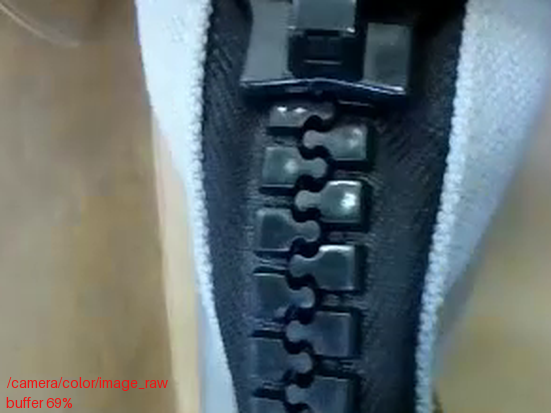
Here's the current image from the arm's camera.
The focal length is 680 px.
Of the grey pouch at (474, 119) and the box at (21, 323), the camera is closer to the grey pouch.
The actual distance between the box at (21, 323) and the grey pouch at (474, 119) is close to 117 millimeters.
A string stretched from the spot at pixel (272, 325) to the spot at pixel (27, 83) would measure 94 millimeters.
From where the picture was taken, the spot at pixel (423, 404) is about 87 millimeters away.
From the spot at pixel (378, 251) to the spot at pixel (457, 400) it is 128 millimeters.
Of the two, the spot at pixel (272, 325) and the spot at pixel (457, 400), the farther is the spot at pixel (457, 400).
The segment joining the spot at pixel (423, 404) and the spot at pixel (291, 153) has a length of 37 millimeters.
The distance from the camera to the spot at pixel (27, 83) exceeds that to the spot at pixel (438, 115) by 64 millimeters.
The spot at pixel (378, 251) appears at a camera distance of 85 millimeters.
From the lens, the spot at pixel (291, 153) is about 86 millimeters away.
